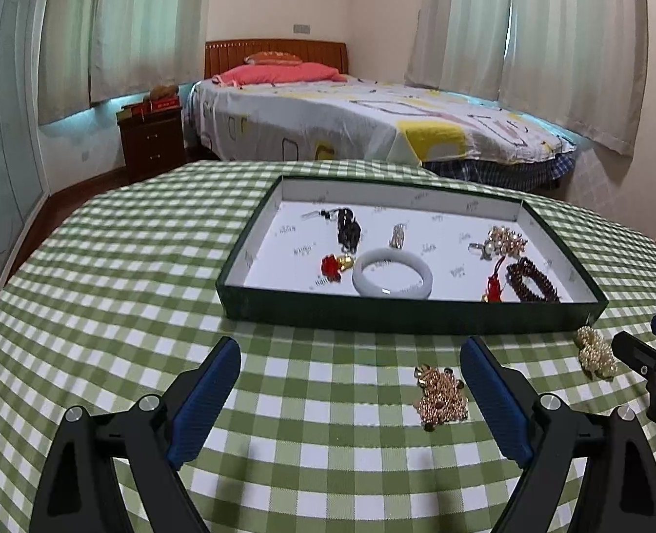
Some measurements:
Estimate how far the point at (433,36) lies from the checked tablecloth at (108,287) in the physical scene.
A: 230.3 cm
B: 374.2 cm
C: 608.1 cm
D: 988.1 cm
A
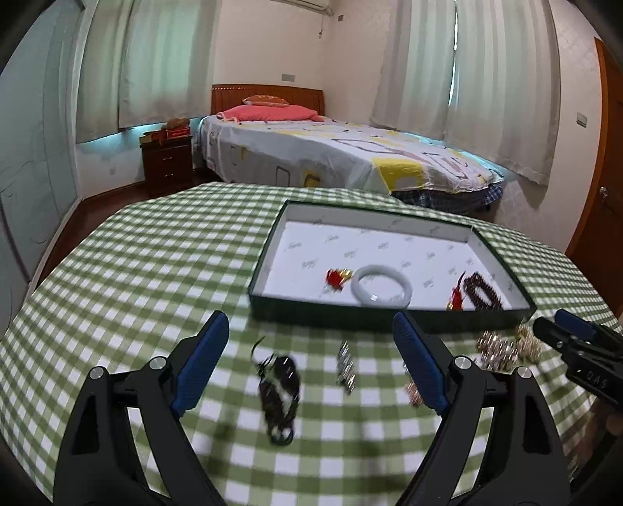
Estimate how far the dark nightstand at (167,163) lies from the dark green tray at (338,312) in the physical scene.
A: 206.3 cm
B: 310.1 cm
A
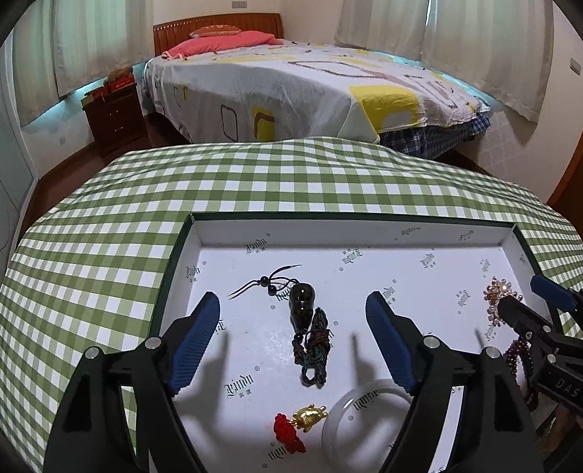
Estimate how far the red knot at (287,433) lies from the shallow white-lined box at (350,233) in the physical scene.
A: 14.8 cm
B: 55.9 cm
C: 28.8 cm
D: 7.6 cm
A
